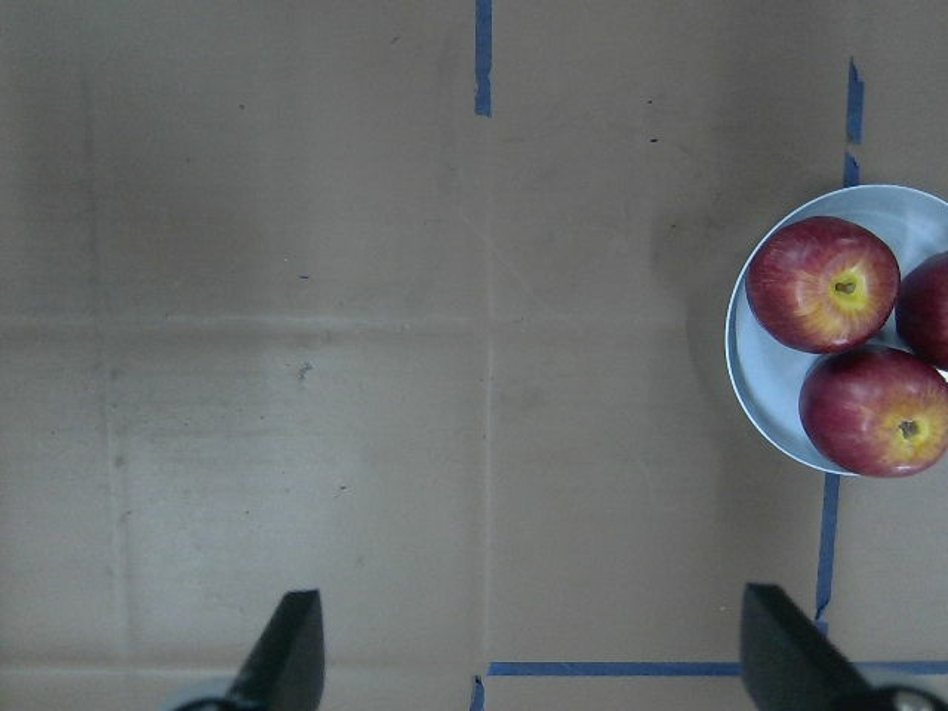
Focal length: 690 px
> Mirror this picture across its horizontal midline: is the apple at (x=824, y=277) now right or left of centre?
right
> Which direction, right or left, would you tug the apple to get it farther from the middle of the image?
right
